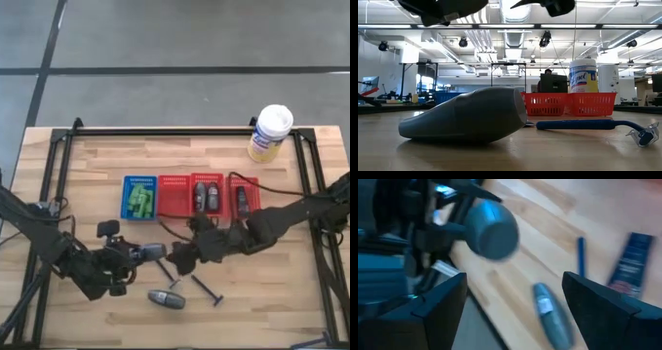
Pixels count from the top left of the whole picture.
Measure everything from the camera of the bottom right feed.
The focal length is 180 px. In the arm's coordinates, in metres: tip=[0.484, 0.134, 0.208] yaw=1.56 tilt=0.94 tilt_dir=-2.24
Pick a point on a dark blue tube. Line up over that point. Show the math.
Dark blue tube: pixel (632, 266)
Spot straight below the gripper: (613, 281)
Error right in the picture: about 0.024 m
Error up in the picture: about 0.020 m
Picture right, in the arm's axes = (cos(yaw), sin(yaw)) = (cos(1.56), sin(1.56)) = (0.011, 1.000)
Picture up, in the arm's axes = (-sin(yaw), cos(yaw)) = (-1.000, 0.011)
Move = error right * picture right + error up * picture up = 0.024 * (0.011, 1.000) + 0.020 * (-1.000, 0.011) = (-0.020, 0.024) m
New position = tip + move = (0.484, 0.134) + (-0.020, 0.024) = (0.464, 0.158) m
Length of the move = sqrt((-0.020)^2 + 0.024^2) = 0.031 m
Lined up before moving (within 0.02 m)? 0.031 >= 0.02, so no
